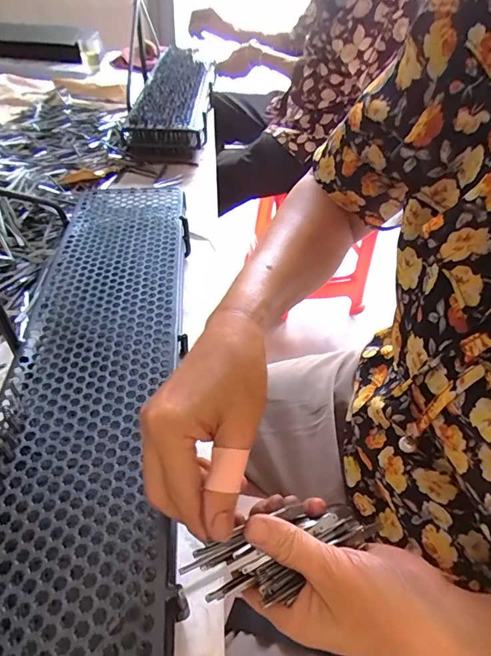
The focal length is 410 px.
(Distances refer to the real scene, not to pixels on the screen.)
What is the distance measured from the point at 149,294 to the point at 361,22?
30.57 inches

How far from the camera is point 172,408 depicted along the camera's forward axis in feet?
0.722

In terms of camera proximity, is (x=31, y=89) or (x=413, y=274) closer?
(x=413, y=274)

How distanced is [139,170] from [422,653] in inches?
31.42

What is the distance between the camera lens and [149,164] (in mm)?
785

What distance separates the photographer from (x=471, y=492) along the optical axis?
24.1 centimetres

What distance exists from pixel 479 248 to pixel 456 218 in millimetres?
26

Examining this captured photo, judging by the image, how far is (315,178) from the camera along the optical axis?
14.69 inches

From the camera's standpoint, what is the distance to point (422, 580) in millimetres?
224

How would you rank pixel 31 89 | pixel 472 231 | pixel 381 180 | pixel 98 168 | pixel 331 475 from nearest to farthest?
pixel 472 231 → pixel 381 180 → pixel 331 475 → pixel 98 168 → pixel 31 89

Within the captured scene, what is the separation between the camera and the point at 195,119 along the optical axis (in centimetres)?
80.8

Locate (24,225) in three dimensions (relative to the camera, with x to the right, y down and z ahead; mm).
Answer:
(-316, -146, 582)

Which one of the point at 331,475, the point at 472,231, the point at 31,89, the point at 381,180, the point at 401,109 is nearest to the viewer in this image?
the point at 472,231

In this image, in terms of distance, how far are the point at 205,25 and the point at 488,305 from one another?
47.02 inches

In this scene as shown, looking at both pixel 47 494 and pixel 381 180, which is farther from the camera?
pixel 381 180

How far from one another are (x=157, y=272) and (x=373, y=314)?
3.559ft

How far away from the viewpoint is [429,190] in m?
0.255

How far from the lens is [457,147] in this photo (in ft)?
0.769

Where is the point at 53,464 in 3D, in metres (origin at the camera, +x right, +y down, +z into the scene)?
(-0.137, 0.098, 0.291)

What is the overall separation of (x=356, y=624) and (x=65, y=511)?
0.189 meters

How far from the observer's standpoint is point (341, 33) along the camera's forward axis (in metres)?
0.831

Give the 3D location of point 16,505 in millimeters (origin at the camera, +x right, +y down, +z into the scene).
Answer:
(-152, 118, 270)
